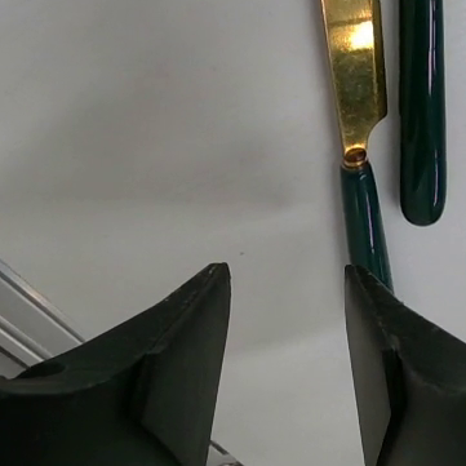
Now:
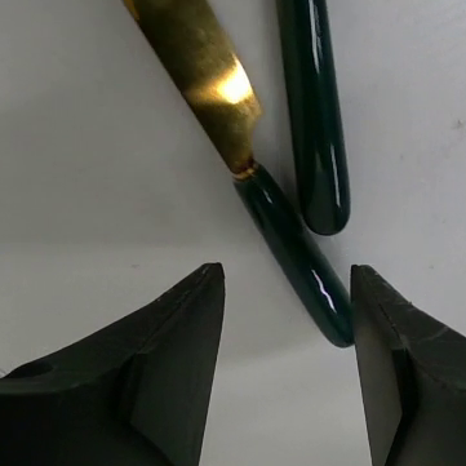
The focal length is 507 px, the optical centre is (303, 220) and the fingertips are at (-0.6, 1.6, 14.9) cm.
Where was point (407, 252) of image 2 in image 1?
out of view
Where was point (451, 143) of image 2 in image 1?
out of view
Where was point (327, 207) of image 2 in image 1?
[423, 199]
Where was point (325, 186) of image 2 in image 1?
[425, 180]
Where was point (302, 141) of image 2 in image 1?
[410, 138]
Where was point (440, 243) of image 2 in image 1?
out of view
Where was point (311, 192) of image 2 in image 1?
[411, 185]
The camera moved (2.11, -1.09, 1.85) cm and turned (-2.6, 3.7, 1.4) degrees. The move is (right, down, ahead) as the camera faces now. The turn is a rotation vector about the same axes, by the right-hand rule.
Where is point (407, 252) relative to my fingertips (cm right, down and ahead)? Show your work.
Same point in image 1: out of view, so can't triangulate
Depth by eye ≈ 16.7 cm
Right of the camera = (x - centre x) · depth / focal length = (407 - 303) · 16.7 / 507 = 3.4 cm
Down from the camera = (y - centre y) · depth / focal length = (252 - 220) · 16.7 / 507 = 1.1 cm
From the fingertips = (right, down, depth) - fingertips = (3.4, 1.1, 16.7) - (-0.6, 1.6, 14.9) = (4.0, -0.5, 1.8) cm
Between the fingers? no
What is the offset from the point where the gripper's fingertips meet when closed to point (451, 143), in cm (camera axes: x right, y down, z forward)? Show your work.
Same point in image 1: out of view, so can't triangulate
Depth by eye ≈ 13.9 cm
Right of the camera = (x - centre x) · depth / focal length = (451 - 303) · 13.9 / 507 = 4.1 cm
Down from the camera = (y - centre y) · depth / focal length = (143 - 220) · 13.9 / 507 = -2.1 cm
From the fingertips = (right, down, depth) - fingertips = (4.1, -2.1, 13.9) - (-0.6, 1.6, 14.9) = (4.7, -3.7, -1.0) cm
Between the fingers? no
